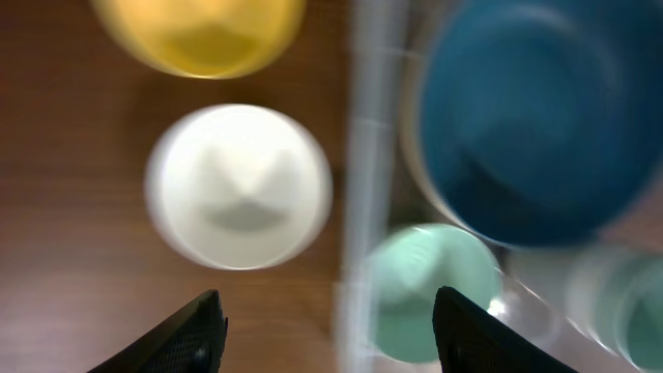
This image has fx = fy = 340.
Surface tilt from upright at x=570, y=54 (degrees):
67°
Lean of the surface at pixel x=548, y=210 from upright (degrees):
37°
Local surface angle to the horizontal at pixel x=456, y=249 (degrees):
45°
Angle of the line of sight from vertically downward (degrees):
13°
